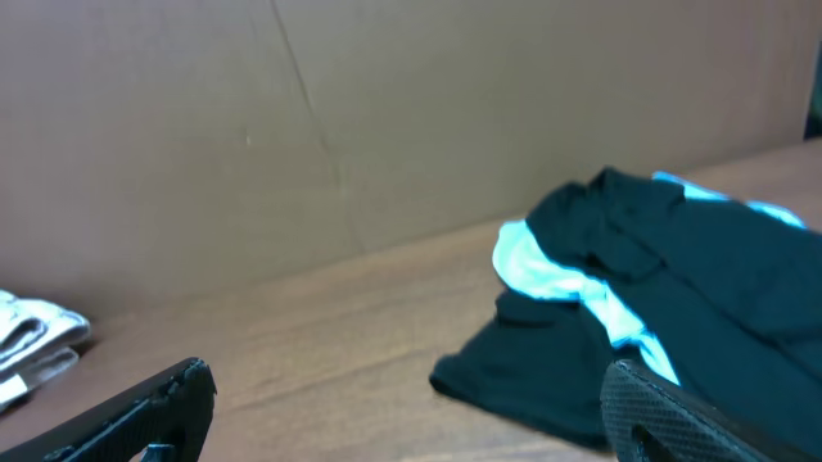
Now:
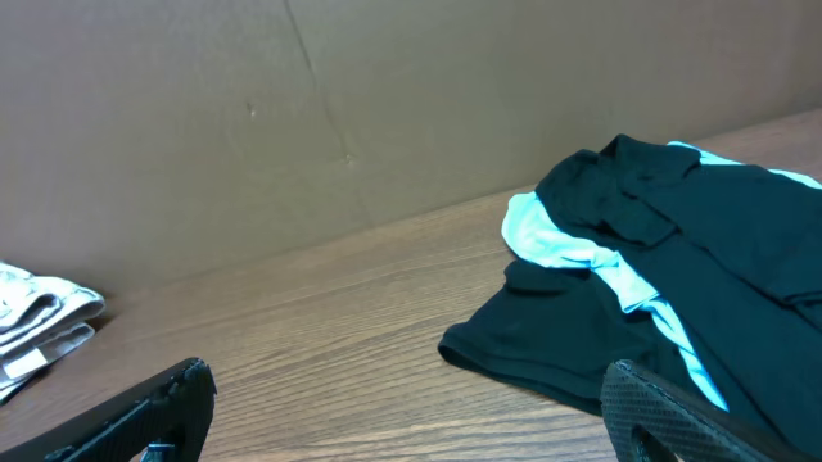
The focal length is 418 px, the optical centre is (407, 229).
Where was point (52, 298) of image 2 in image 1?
[36, 322]
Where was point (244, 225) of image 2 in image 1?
[236, 250]
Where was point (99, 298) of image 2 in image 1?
[84, 322]
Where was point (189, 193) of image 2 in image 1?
[182, 217]
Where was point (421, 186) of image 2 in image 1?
[414, 214]
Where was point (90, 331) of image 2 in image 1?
[74, 357]
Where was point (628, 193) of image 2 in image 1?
[615, 225]
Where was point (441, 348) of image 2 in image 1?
[432, 379]
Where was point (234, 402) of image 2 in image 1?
[221, 433]
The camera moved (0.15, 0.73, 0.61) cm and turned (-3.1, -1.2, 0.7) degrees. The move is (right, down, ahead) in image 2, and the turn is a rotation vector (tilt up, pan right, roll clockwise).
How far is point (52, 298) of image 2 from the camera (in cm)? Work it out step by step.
Same point in image 1: (36, 322)
Lens distortion: small
With the camera's turn undone = (36, 322) rotated by (3.1, 1.2, -0.7) degrees = (56, 301)
Parallax in x = 56 - 52 = 4 px, too small to triangulate
Estimated depth ≈ 59.2 cm
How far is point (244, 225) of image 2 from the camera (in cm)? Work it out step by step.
Same point in image 1: (236, 250)
Lens distortion: small
With the camera's turn undone = (236, 250) rotated by (3.1, 1.2, -0.7) degrees = (246, 229)
Parallax in y = 229 - 225 = 4 px, too small to triangulate
Estimated depth ≈ 65.6 cm
